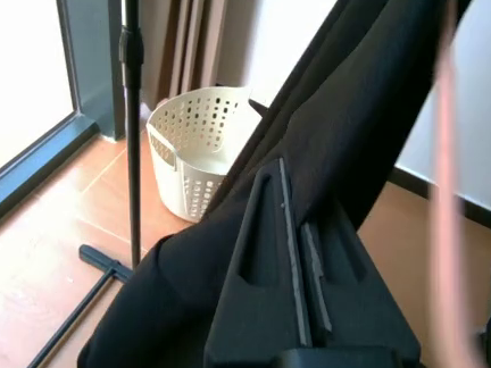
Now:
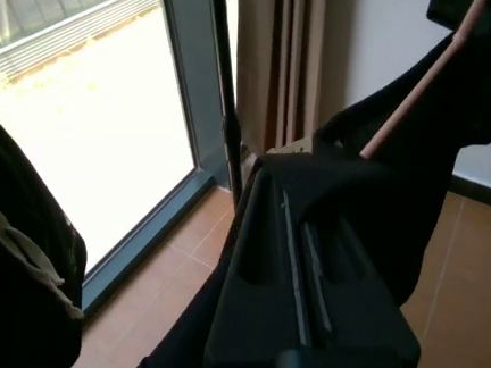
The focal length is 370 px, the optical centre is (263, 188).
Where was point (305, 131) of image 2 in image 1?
[204, 80]
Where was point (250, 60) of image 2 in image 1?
out of view
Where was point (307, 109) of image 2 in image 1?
[208, 56]
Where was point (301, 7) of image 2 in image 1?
out of view
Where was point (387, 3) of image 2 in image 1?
out of view
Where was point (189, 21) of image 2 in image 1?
out of view
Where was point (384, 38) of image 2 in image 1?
out of view
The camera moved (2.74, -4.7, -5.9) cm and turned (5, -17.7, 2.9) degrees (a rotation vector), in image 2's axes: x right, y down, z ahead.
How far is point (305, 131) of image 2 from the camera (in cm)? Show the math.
Match in image 1: (204, 80)
Lens distortion: small
With the camera's turn undone = (204, 80) rotated by (-5, 17.7, -2.9) degrees = (315, 115)
Parallax in y = 115 - 131 = -16 px
Pixels from centre = 115 - 188 = -73 px
Depth = (focal length × move down - pixels from centre × move ahead) / parallax = (370 × (-4.7) - (-73) × (-5.9)) / (-16) = (-1739 - 430.7) / (-16) = -2169.7 / (-16) = 135.6 cm
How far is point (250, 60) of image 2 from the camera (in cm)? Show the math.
Match in image 1: out of view, so can't triangulate
Depth ≈ 113.1 cm
